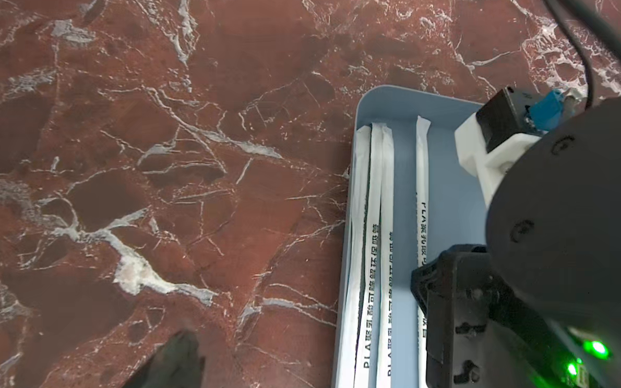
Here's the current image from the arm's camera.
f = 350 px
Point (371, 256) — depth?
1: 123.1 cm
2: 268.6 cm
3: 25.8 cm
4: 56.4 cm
3
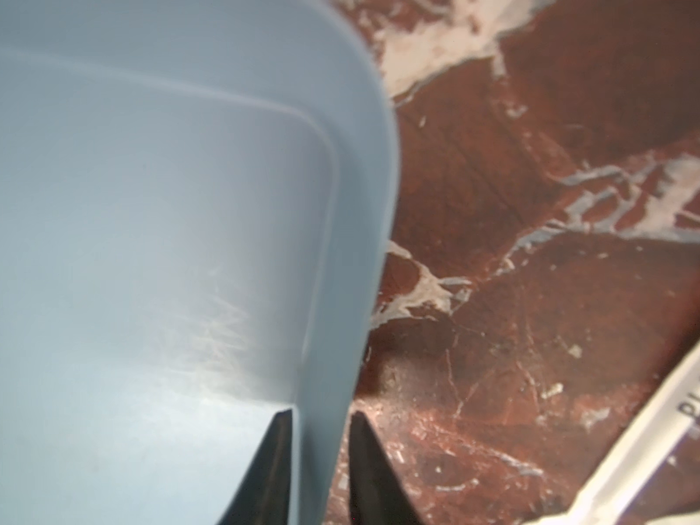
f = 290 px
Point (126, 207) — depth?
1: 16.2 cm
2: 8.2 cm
2
